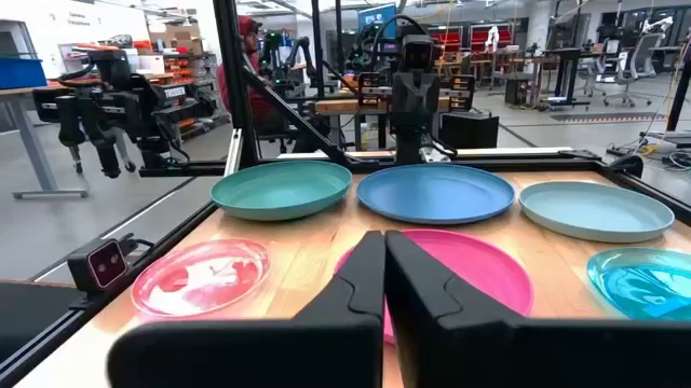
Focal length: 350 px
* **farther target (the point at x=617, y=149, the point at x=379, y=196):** point at x=617, y=149
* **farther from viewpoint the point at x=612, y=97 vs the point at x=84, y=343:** point at x=612, y=97
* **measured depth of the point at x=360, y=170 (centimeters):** 74.5
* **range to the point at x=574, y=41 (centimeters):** 429.4
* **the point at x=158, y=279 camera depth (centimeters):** 42.8
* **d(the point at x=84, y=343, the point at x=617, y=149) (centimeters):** 371.3
